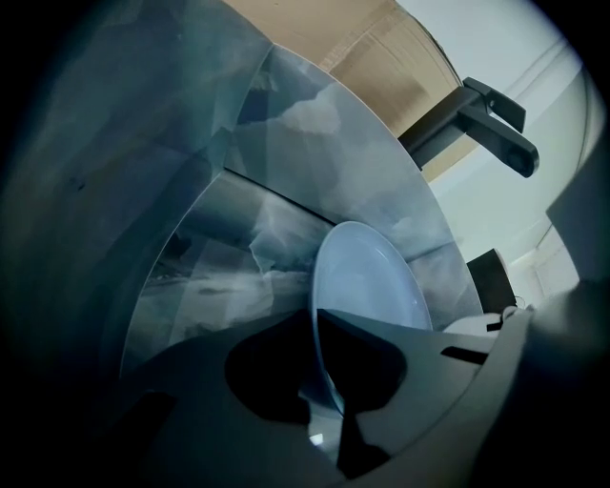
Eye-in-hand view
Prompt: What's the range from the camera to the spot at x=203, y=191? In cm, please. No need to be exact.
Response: 12 centimetres

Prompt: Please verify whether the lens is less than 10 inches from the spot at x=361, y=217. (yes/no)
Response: yes

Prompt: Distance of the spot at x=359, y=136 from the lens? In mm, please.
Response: 112 millimetres

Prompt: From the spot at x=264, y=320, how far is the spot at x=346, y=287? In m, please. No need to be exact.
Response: 0.10 metres

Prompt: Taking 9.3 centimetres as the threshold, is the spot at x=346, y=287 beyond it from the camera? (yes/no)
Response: yes

